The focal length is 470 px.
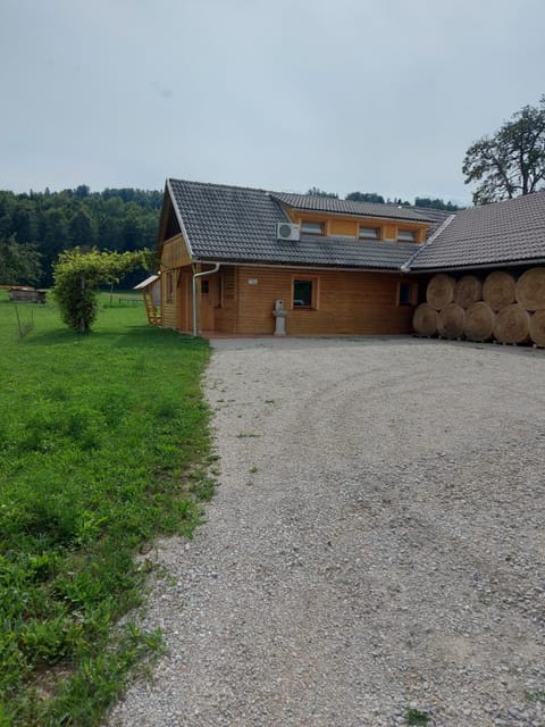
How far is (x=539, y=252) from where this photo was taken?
12.9 m

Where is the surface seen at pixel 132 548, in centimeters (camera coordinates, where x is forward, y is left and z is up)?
(300, 90, -119)

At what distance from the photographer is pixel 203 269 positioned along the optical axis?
647 inches

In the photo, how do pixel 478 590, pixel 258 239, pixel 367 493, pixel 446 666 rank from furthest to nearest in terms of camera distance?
pixel 258 239 > pixel 367 493 > pixel 478 590 > pixel 446 666

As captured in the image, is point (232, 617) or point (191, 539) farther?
point (191, 539)

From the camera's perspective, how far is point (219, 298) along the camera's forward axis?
56.9 feet

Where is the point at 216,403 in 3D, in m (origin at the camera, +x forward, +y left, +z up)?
(6.66, 0.80, -0.58)

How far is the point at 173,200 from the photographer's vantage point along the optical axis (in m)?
16.8

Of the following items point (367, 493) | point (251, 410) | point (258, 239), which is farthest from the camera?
point (258, 239)

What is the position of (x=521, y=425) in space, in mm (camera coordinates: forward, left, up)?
(5316, -2843, -706)

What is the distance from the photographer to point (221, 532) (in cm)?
322

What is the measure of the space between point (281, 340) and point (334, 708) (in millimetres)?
13172

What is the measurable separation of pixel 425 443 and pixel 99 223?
81276 mm

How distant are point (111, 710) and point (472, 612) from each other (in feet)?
5.81

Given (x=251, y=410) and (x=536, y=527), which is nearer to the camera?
(x=536, y=527)

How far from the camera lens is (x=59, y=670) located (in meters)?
2.08

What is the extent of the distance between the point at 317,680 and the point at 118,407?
15.4ft

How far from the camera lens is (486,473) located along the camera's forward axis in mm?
4062

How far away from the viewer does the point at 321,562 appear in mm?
2875

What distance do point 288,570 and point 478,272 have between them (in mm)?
14610

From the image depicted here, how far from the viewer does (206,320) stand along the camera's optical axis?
17500 mm

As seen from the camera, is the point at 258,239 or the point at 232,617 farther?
the point at 258,239

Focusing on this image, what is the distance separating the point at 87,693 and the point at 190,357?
8.93 metres
